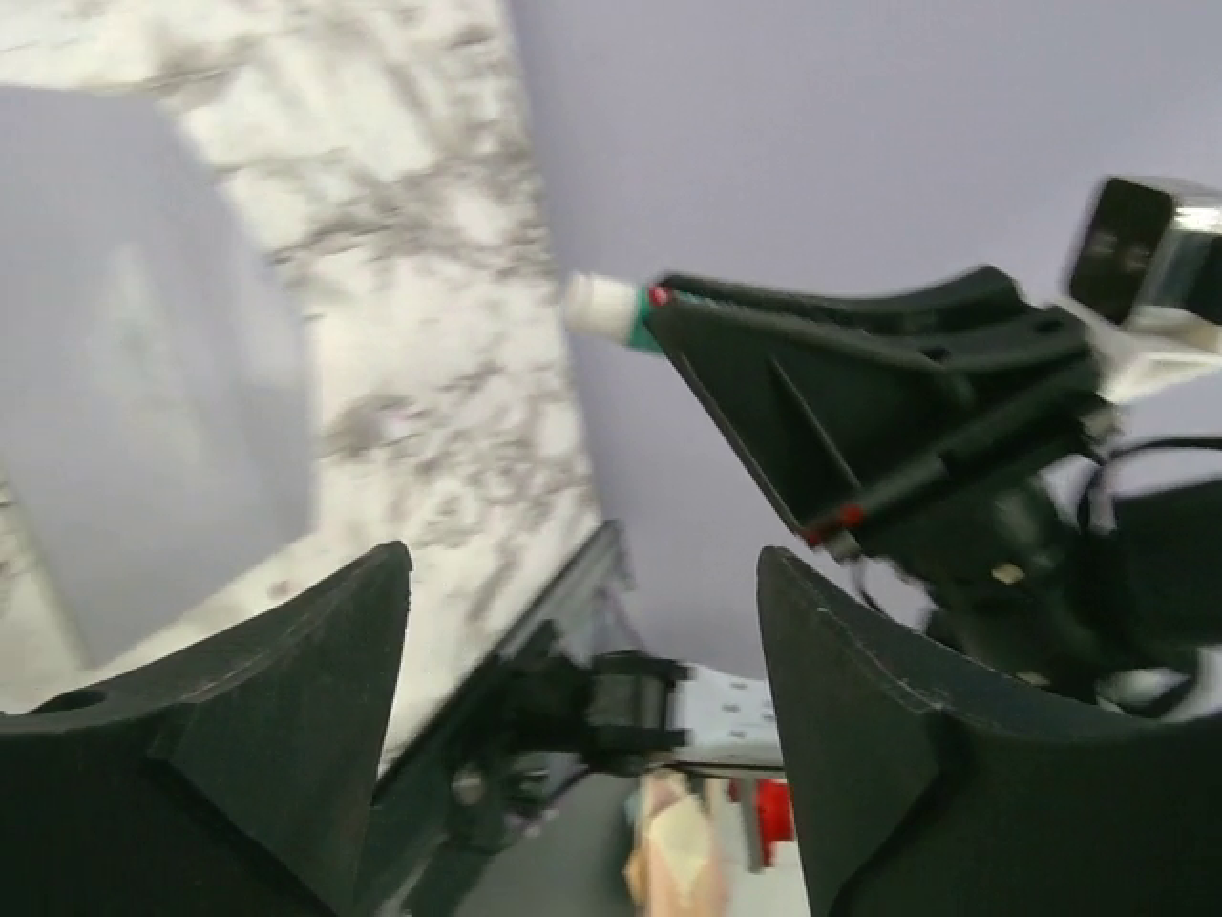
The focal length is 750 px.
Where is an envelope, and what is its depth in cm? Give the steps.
Position in the image: (134, 363)
Endpoints: (158, 111), (158, 629)
Apparent size = 629 - 111 = 518 px
True size: about 23.7 cm
Depth = focal length * true size / apparent size = 750 * 23.7 / 518 = 34.3 cm
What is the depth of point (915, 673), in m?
0.084
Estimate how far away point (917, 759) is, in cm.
7.1
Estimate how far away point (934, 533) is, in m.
0.243
